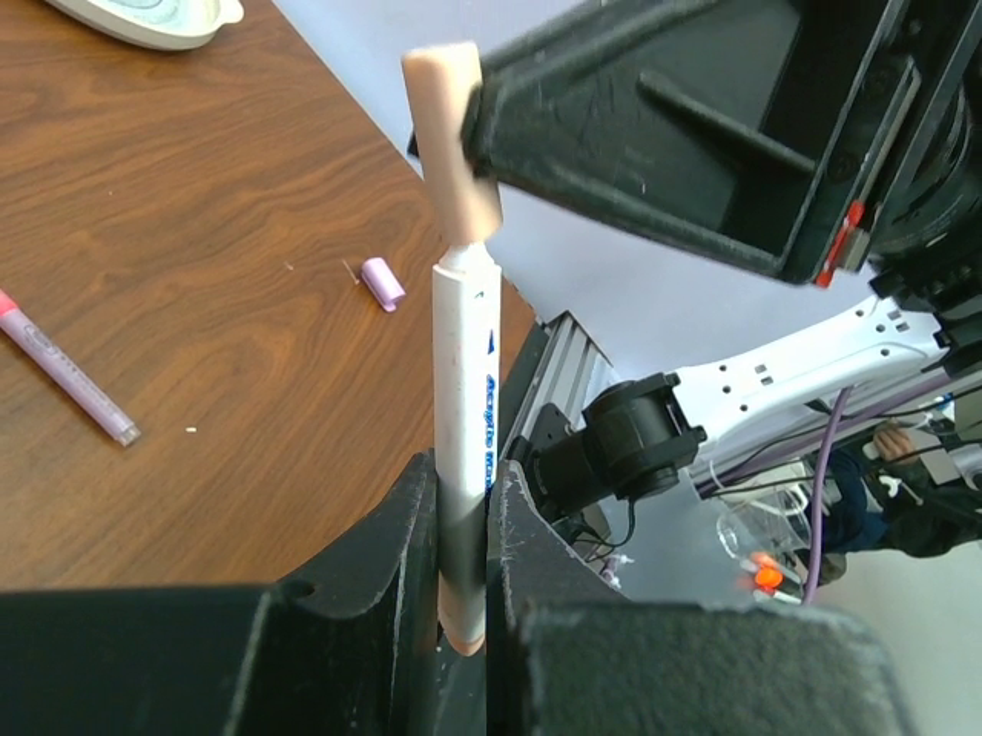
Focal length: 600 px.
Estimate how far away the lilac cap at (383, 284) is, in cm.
48.7
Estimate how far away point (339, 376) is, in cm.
43.2
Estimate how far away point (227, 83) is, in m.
0.498
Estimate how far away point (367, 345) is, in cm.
47.0
